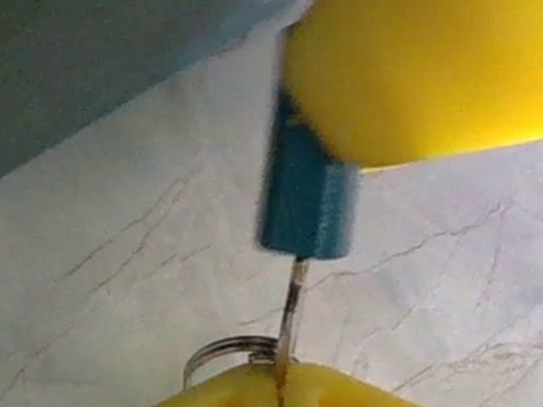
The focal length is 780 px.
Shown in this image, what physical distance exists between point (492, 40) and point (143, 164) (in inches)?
3.37

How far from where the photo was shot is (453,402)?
6.31 inches

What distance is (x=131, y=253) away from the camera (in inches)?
4.94

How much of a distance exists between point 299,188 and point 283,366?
22 millimetres

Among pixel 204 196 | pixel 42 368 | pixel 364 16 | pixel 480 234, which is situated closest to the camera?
pixel 364 16

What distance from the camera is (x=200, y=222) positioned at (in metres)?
0.137

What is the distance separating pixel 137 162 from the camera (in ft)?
0.438

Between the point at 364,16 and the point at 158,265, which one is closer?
the point at 364,16

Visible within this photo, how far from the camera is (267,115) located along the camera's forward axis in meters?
0.161

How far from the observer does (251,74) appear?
0.537 feet

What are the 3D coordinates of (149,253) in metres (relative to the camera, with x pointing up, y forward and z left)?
(-0.008, 0.127, 0.020)

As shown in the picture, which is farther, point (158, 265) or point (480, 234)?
point (480, 234)

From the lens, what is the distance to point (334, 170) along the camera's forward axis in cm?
8.2

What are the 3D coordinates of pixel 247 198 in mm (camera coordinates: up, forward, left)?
(1, 147, 4)

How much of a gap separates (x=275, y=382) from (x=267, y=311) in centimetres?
5.1

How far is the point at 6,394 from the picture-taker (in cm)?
10.4

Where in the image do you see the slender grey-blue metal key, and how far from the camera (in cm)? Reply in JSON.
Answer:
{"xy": [305, 204], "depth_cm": 8.3}
